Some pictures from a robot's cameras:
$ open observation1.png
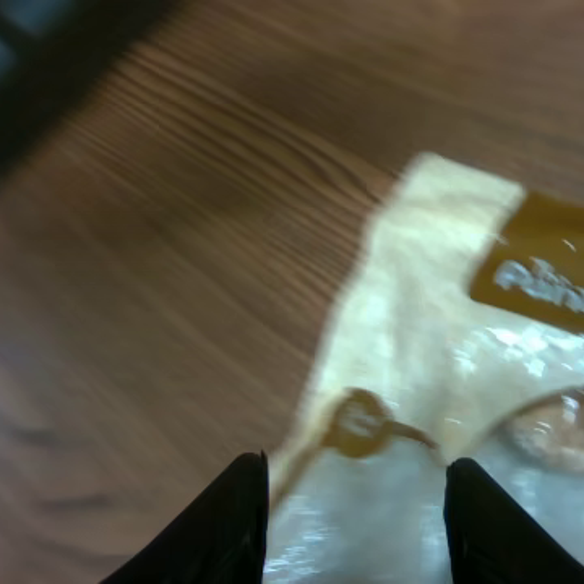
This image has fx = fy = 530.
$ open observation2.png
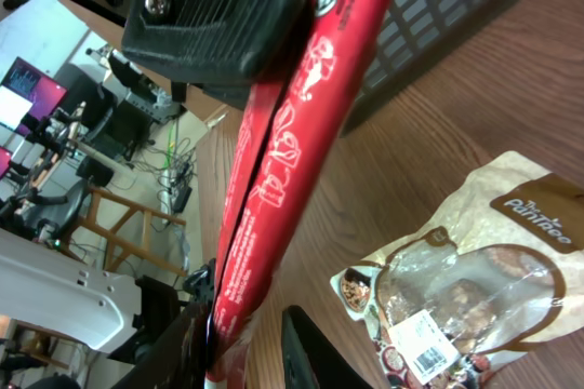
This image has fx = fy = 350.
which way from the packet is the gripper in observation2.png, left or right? left
